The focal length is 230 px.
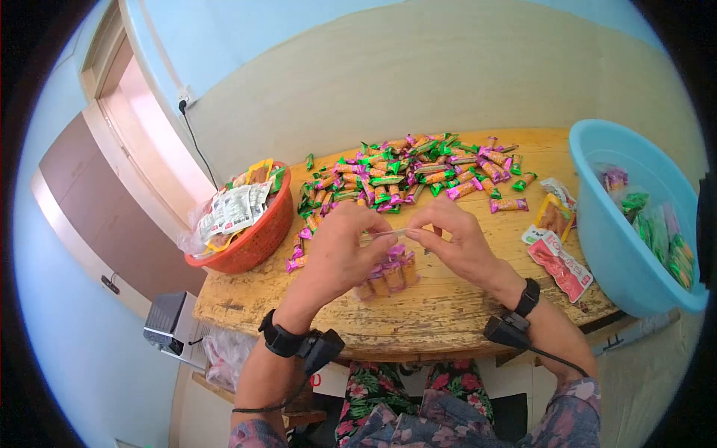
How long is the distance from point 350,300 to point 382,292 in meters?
0.065

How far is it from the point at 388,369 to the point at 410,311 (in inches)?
12.77

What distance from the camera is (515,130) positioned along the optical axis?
2.021 feet

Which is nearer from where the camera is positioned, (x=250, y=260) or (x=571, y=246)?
(x=571, y=246)

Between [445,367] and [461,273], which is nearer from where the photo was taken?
[461,273]

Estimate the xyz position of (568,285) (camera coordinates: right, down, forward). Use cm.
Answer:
(33.5, 9.0, 26.3)

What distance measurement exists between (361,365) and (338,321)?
0.988 feet

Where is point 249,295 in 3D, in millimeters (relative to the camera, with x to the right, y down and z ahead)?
(-275, 151, 479)

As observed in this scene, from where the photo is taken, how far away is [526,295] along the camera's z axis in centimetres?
23.5

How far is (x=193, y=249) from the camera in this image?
436 mm

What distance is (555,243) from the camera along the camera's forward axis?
0.321 m

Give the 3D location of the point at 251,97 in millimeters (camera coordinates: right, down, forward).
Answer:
(-415, -483, 654)

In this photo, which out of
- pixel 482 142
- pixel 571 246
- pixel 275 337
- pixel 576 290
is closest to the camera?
pixel 275 337

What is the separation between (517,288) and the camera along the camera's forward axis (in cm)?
25.0

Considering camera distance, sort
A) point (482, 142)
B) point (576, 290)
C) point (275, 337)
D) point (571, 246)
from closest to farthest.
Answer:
point (275, 337) < point (576, 290) < point (571, 246) < point (482, 142)

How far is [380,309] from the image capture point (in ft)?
1.206

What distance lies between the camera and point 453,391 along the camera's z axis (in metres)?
0.427

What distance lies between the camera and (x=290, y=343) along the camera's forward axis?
0.231 m

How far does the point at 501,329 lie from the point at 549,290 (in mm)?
151

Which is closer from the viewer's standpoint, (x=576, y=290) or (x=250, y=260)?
(x=576, y=290)

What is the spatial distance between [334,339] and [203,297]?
51.6cm

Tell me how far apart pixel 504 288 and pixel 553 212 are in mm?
252

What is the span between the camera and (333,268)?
23.1cm
